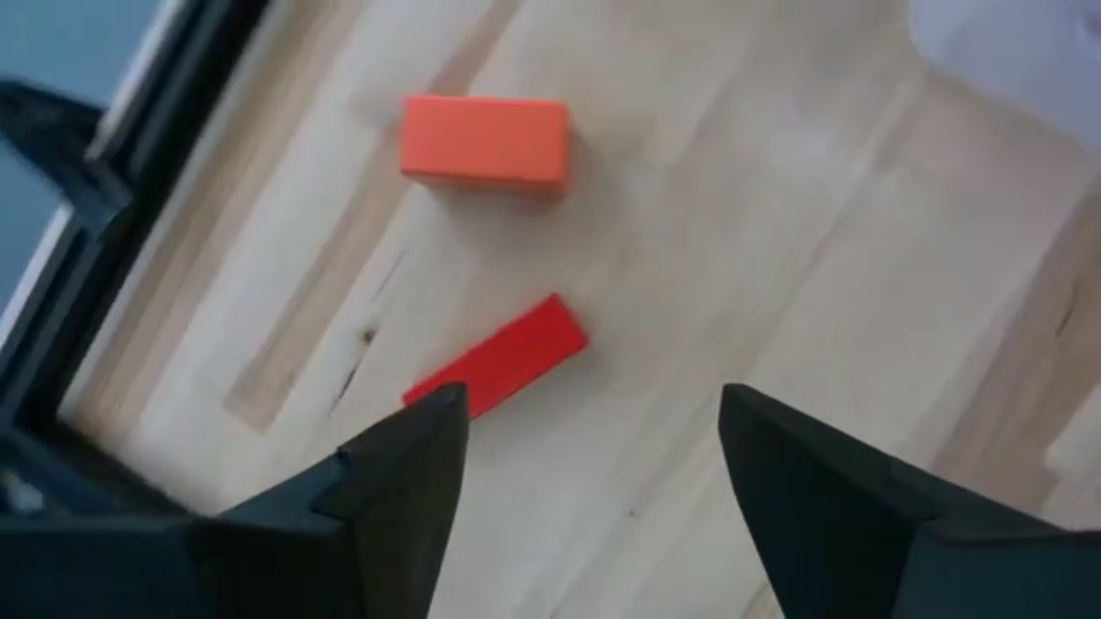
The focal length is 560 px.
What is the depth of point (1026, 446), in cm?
21.2
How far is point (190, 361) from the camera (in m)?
0.252
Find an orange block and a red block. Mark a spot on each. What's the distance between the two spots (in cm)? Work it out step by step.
Orange block: at (479, 143), depth ~ 20.2 cm
Red block: at (541, 337), depth ~ 21.7 cm
Offset across the image ~ 7.5 cm
Depth offset = 21.7 - 20.2 = 1.5 cm
Straight-line distance = sqrt(offset across the image**2 + depth offset**2) = sqrt(7.5**2 + 1.5**2) = 7.6 cm
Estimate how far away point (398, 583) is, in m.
0.070
